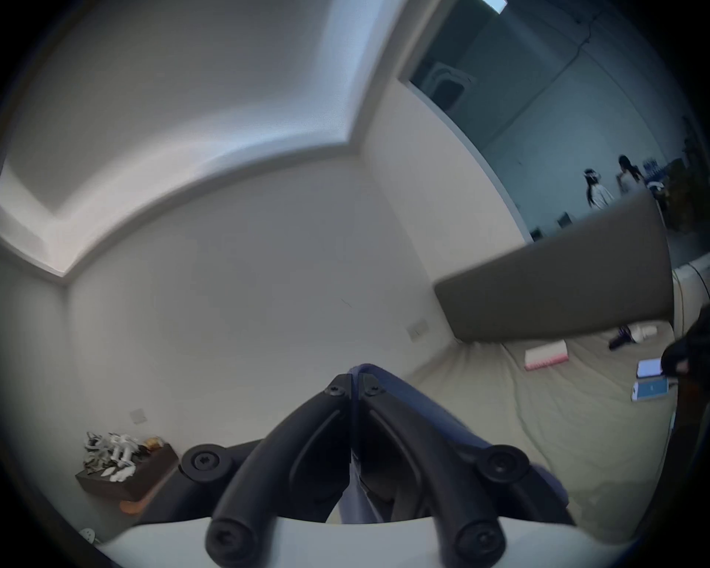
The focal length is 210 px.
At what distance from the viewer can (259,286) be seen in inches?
48.40

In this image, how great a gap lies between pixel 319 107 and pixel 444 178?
3.948 feet

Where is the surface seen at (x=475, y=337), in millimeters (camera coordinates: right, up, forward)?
(820, -356, 1254)

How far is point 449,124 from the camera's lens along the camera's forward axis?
35.22 inches

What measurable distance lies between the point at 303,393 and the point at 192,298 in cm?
93.4

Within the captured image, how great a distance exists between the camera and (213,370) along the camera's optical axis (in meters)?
1.030

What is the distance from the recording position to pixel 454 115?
3.841 meters

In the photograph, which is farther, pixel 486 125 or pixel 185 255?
pixel 486 125

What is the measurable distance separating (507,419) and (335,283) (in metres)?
1.186

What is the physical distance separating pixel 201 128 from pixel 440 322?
2.392 m

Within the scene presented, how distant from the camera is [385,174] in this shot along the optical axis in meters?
1.521

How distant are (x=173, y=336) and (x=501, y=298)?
1.991 m

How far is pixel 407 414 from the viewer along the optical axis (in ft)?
0.233

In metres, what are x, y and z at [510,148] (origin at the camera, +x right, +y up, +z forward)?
(3.593, 3.153, 3.299)

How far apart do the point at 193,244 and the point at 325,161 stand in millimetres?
1236

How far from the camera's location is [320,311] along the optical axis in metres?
1.299

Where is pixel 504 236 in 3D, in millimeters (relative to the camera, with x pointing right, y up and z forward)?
(770, 247, 888)

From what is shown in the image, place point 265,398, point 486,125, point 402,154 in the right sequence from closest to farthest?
point 265,398
point 402,154
point 486,125

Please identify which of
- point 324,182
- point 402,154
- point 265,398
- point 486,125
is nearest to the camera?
point 265,398

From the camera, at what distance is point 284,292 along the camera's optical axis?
1.266 metres

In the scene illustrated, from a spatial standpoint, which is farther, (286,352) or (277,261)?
(277,261)

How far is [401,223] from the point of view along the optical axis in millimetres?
1609

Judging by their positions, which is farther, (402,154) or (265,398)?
(402,154)
